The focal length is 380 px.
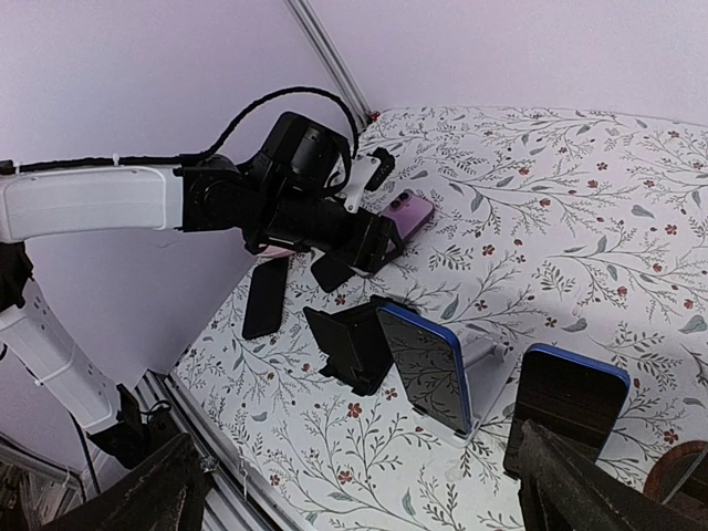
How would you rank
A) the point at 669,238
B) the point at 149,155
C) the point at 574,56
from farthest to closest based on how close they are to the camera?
1. the point at 149,155
2. the point at 574,56
3. the point at 669,238

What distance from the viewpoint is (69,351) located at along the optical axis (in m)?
0.309

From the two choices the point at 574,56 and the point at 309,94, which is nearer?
the point at 574,56

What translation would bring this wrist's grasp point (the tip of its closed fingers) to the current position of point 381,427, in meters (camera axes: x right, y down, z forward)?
(0.026, 0.121, 0.278)

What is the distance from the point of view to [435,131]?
0.668 metres

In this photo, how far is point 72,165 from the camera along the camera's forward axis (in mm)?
250

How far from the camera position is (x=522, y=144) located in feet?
1.756

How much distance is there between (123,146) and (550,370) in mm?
648

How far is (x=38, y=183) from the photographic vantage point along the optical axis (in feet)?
0.735

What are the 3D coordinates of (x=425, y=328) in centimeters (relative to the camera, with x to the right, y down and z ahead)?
(4.6, 4.2, 24.1)

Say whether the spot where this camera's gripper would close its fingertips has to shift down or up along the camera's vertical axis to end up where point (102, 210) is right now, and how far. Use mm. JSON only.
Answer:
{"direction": "up", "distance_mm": 96}

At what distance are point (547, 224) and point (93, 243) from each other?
68.0 centimetres

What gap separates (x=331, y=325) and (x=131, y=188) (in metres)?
0.225

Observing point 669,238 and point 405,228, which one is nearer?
point 669,238

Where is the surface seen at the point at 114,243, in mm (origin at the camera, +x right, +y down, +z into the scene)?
(-408, -33, 548)

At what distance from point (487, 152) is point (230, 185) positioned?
1.387 ft

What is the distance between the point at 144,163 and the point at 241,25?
1.609 feet

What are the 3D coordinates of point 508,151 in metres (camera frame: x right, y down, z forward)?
(0.240, -0.176, 0.540)

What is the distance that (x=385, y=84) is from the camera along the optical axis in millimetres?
754

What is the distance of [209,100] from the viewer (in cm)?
60.8

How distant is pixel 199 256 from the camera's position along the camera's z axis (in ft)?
2.203

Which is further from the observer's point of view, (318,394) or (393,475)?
(318,394)

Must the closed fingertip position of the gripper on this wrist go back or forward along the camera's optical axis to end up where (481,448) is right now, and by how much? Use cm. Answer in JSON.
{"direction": "forward", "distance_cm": 21.6}

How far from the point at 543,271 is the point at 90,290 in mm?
680

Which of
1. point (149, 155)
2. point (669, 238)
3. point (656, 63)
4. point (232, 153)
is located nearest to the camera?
point (669, 238)

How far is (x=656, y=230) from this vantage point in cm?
34.1

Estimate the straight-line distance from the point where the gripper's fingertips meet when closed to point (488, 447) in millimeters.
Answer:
273
